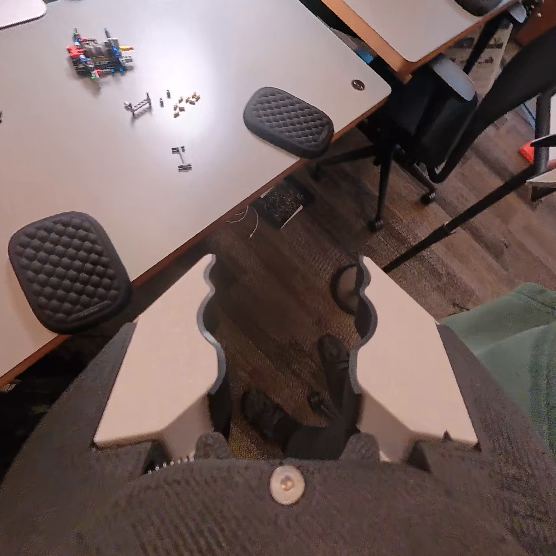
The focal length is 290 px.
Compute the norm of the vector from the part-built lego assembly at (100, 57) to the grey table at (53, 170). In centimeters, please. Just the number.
24.6
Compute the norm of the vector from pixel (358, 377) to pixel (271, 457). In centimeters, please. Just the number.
118.3
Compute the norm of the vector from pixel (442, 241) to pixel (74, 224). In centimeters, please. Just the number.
158.5
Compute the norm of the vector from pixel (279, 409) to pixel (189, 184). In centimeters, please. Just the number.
85.5
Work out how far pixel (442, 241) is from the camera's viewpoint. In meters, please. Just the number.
1.516
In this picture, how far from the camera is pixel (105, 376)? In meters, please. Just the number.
0.075
